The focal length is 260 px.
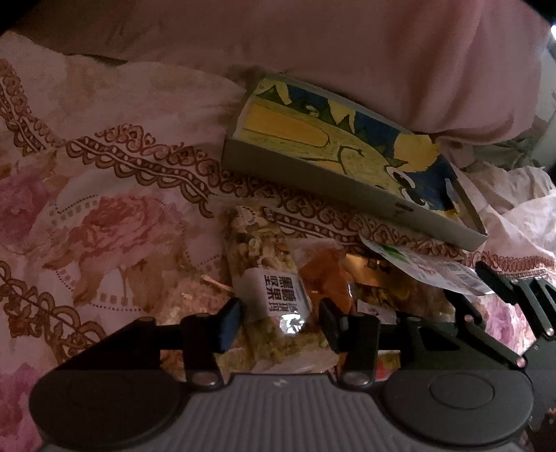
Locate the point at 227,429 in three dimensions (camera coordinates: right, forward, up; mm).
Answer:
(-11, 43, -39)

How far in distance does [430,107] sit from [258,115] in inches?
13.51

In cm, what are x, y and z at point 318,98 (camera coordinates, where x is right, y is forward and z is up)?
(6.3, 38.9, 24.2)

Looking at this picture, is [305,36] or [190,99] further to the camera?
[305,36]

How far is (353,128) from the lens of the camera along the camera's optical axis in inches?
15.67

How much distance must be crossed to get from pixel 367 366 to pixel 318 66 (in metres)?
0.498

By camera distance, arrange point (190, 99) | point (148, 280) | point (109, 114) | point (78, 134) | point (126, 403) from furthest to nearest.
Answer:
point (190, 99) > point (109, 114) > point (78, 134) > point (148, 280) > point (126, 403)

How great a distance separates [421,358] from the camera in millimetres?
64

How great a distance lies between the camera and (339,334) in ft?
0.325

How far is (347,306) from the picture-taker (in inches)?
7.01

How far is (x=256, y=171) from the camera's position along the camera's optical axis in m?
0.231

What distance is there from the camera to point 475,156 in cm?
49.5

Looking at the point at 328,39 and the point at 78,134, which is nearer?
the point at 78,134

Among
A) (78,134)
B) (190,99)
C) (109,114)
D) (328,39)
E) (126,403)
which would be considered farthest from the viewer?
(328,39)

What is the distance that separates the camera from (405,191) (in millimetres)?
320

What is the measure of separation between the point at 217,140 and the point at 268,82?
0.209 m

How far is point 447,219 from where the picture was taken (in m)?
0.254

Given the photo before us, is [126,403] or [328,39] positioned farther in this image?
[328,39]

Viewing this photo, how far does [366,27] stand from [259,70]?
0.231 metres

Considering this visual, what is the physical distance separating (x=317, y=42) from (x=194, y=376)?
1.735ft

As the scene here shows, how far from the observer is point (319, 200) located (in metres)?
0.261

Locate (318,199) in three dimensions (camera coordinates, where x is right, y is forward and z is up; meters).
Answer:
(0.038, 0.263, 0.044)

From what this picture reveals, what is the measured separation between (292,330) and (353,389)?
0.088 meters
